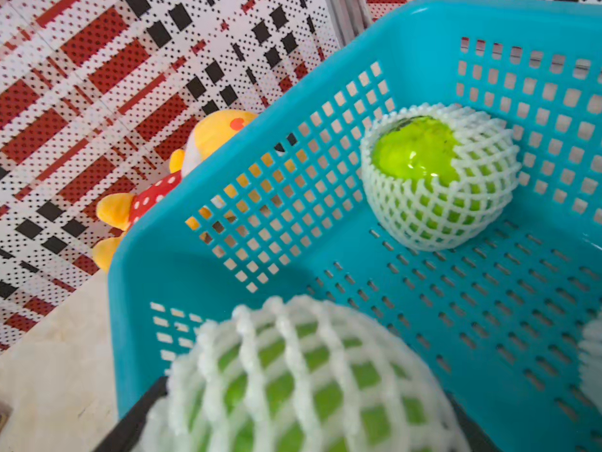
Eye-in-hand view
Tell me: the surface at (100, 45) or the surface at (591, 237), which is nearer the camera? Answer in a sentence.
=> The surface at (591, 237) is in front.
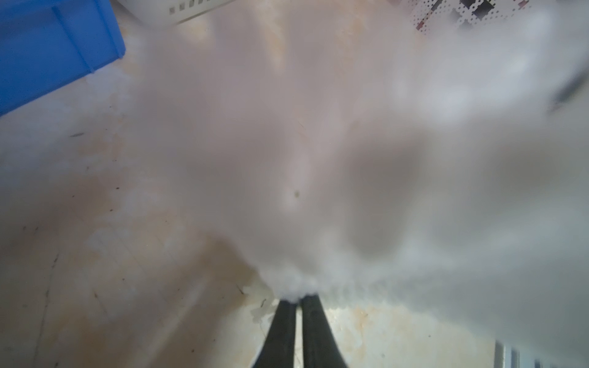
Tell me: the surface at (164, 59) or the surface at (324, 312), which is nearer the camera? Answer in a sentence.
=> The surface at (324, 312) is in front.
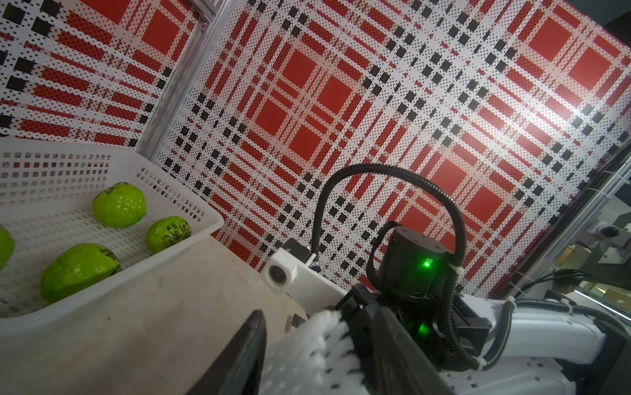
Tell me: the surface at (448, 144) or the surface at (160, 342), which is nearer the camera? Answer in a sentence.
=> The surface at (160, 342) is in front.
